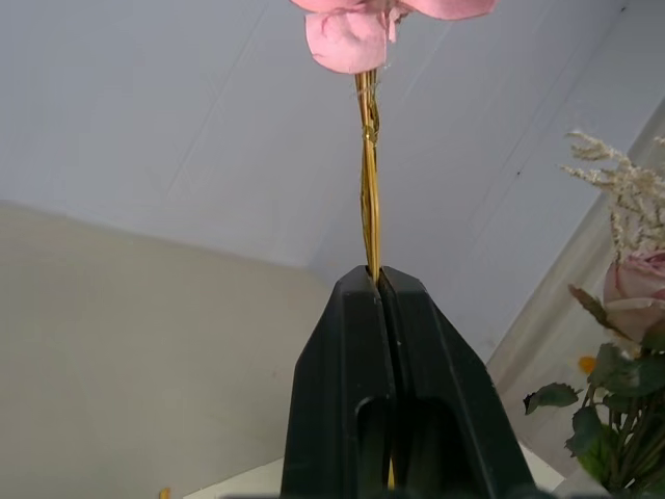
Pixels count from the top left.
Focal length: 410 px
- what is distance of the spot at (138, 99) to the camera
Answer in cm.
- 50.1 cm.
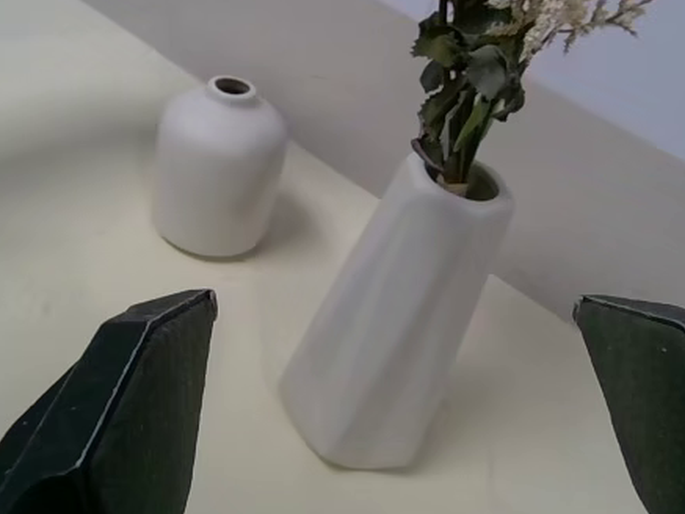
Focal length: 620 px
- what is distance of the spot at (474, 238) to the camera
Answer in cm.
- 23.7 cm.
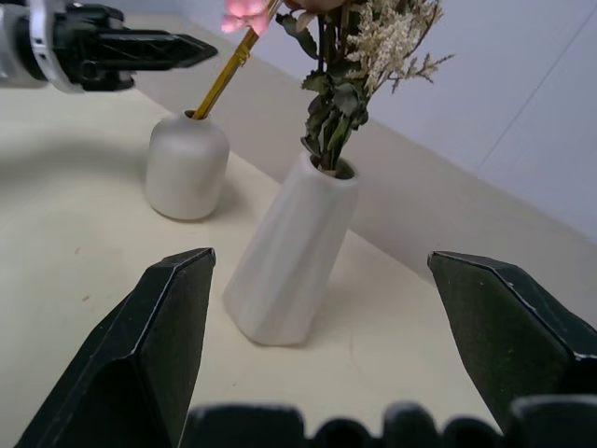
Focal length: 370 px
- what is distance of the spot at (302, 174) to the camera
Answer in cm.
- 23.6 cm.
